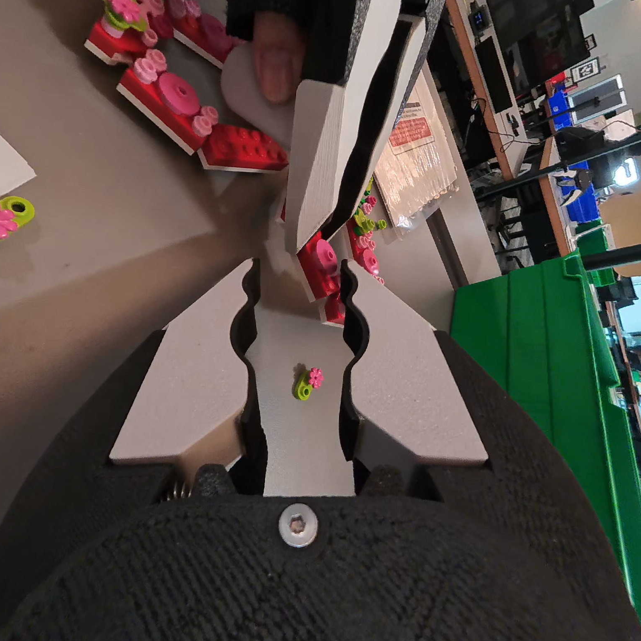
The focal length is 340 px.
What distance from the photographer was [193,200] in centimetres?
13.8

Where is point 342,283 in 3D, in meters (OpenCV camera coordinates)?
(0.008, -0.015, 0.127)

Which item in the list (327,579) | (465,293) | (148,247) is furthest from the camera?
(465,293)

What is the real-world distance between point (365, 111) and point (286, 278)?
85 millimetres

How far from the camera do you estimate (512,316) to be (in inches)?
11.44

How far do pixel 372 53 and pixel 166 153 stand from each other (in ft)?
0.286

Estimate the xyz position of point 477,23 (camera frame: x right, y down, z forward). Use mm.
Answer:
(576, -1102, 1183)

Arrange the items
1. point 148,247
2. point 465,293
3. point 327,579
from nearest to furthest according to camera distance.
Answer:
point 327,579
point 148,247
point 465,293

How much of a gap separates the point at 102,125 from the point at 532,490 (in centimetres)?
16.1

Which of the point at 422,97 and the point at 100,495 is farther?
the point at 422,97

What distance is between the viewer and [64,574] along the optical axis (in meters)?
0.047

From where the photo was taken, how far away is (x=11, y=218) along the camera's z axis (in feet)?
0.285

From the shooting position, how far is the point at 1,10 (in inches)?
3.62

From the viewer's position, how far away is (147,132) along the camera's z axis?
0.125m

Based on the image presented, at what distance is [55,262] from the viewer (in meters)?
0.099

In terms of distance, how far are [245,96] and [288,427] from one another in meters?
0.144

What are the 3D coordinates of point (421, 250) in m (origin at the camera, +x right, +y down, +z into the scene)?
(0.091, -0.065, 0.308)

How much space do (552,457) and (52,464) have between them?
3.67 inches

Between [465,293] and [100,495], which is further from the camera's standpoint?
[465,293]

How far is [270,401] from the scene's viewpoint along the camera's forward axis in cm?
15.8

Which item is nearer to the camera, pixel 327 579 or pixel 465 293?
pixel 327 579

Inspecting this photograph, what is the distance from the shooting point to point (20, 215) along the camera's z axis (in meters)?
0.090

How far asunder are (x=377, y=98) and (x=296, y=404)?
0.466 feet
